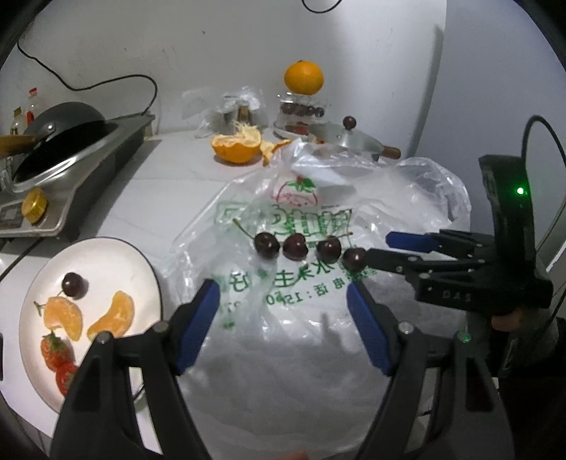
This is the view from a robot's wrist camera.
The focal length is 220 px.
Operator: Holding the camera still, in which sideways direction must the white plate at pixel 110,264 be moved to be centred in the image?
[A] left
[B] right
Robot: B
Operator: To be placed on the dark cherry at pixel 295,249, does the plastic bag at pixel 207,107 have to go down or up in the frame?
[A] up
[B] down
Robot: B
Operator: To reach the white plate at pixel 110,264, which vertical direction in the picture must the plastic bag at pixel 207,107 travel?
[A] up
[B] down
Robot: B
